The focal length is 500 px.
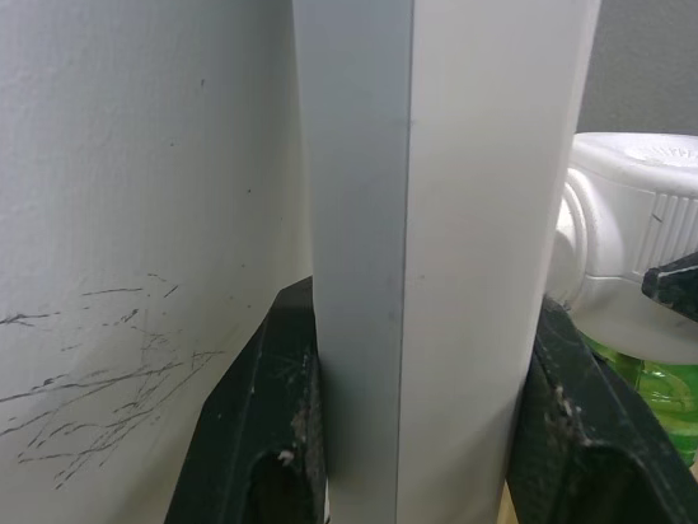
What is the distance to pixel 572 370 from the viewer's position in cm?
6.3

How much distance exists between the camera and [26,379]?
0.269 feet

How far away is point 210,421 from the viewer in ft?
0.200

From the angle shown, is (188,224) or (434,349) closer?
(434,349)

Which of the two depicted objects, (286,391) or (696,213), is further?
(696,213)

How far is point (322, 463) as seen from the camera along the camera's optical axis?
72mm

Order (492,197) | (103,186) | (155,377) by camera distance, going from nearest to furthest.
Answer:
(492,197) → (103,186) → (155,377)

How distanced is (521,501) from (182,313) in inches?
2.93

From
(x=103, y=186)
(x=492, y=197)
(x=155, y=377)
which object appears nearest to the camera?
(x=492, y=197)

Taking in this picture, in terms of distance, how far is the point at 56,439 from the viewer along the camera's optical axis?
0.298 feet

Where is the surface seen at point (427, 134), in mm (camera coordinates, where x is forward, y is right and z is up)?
(51, 8, 13)

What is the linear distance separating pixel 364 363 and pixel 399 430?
1.0 cm

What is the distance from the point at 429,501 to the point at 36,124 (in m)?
0.077

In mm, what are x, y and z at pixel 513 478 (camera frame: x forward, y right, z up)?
(74, 24, -32)

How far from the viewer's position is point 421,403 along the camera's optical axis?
63mm

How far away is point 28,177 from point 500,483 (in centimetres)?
8.2

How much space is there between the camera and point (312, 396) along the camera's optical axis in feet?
0.211

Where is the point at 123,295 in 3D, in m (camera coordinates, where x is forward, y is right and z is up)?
(0.094, -0.042, -0.006)

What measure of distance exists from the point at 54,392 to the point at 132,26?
0.062m

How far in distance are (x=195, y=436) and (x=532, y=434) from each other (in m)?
0.043

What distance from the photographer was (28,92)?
69 mm

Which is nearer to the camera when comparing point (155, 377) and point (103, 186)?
point (103, 186)

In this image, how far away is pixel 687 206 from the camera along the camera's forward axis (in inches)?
3.60
